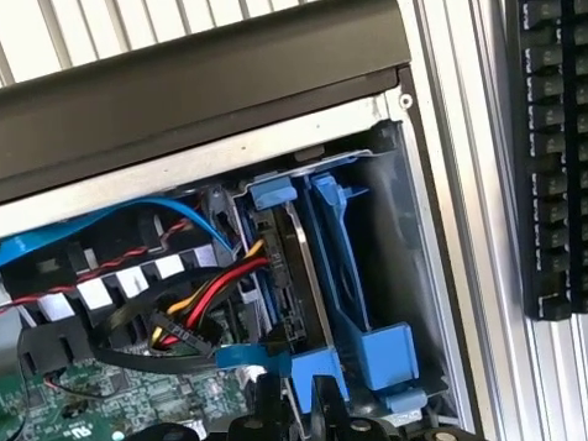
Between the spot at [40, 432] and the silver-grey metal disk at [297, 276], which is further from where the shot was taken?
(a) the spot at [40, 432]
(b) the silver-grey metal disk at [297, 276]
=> (a)
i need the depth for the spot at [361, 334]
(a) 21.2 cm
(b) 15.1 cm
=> (a)
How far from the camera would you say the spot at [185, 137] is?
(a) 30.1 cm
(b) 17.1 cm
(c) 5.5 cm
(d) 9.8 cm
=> (b)
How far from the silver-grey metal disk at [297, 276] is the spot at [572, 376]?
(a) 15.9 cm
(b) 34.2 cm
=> (b)
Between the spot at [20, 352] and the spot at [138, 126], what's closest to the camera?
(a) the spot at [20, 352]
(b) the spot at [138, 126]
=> (b)
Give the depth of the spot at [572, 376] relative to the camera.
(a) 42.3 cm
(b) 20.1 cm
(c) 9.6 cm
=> (a)
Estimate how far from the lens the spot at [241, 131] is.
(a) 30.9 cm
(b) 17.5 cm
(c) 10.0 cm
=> (b)
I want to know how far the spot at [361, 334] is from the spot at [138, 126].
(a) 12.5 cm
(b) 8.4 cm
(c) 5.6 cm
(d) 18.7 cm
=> (a)
